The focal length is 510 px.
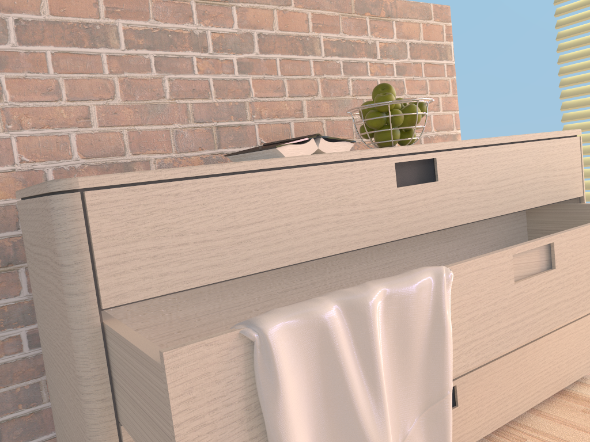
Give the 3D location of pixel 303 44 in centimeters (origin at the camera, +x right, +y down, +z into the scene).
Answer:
(2, -46, 132)

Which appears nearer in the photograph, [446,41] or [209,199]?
[209,199]

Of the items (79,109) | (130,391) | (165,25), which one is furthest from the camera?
(165,25)

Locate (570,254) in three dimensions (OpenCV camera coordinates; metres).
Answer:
(0.43, 0.05, 0.80)

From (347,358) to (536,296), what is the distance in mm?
373

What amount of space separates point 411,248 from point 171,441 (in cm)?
75

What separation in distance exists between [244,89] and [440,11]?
30.3 inches

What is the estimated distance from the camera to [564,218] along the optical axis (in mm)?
1252

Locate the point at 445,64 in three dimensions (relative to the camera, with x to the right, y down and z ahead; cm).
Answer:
(48, -50, 162)

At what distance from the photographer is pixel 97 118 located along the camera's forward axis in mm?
1040

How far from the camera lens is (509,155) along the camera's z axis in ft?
3.46

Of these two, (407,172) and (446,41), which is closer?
(407,172)

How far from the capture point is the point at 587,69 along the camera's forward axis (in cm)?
273

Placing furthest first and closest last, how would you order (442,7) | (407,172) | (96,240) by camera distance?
(442,7), (407,172), (96,240)

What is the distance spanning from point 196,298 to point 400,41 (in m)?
1.06

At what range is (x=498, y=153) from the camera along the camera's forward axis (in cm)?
103

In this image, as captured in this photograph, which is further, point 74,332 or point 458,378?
point 458,378

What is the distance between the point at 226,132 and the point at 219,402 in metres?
0.83

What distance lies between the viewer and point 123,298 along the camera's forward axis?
2.05 ft

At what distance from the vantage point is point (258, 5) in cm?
124

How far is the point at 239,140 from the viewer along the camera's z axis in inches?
48.0

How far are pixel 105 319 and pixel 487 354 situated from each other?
50cm

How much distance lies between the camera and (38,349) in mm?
987
